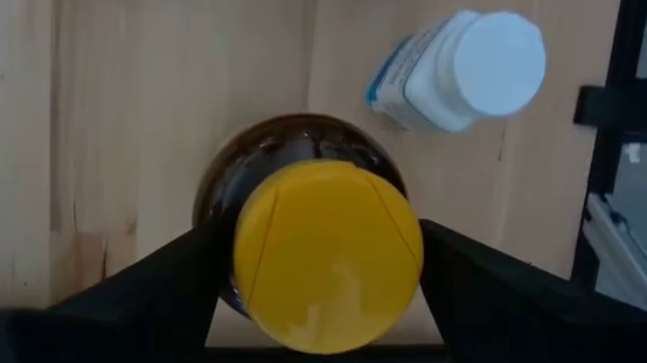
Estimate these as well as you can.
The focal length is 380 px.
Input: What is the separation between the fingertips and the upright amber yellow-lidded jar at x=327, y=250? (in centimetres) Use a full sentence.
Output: From the fingertips, the distance to the upright amber yellow-lidded jar at x=327, y=250 comes to 2.1 centimetres.
